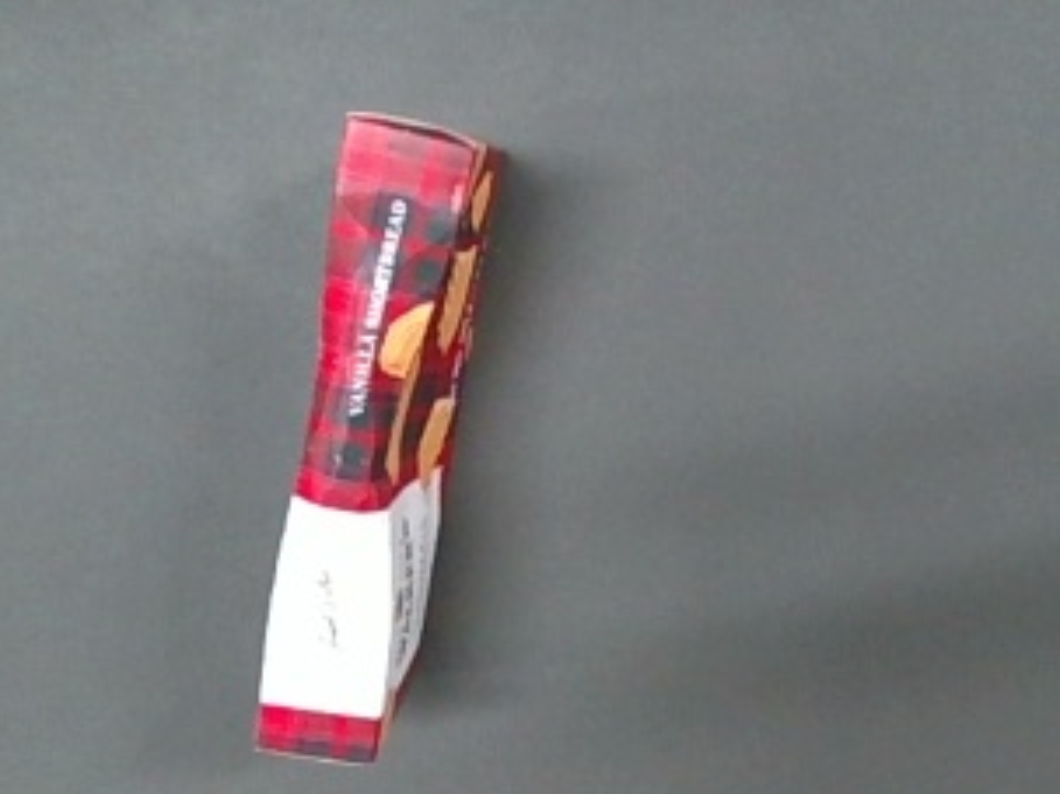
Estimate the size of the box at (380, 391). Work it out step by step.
Real size ≈ 23.1 cm
Opposite edges: (322, 757), (423, 128)
Apparent size = √((423 - 322)² + (757 - 128)²) = 637 px
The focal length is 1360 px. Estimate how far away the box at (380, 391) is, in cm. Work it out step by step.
Depth = focal length × real size / apparent size = 1360 × 23.1 / 637 = 49.3 cm
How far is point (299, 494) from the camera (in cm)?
48.7
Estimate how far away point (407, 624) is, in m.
0.527
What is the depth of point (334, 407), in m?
0.472
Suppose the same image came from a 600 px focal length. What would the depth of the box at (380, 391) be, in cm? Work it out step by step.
Depth = focal length × real size / apparent size = 600 × 23.1 / 637 = 21.8 cm
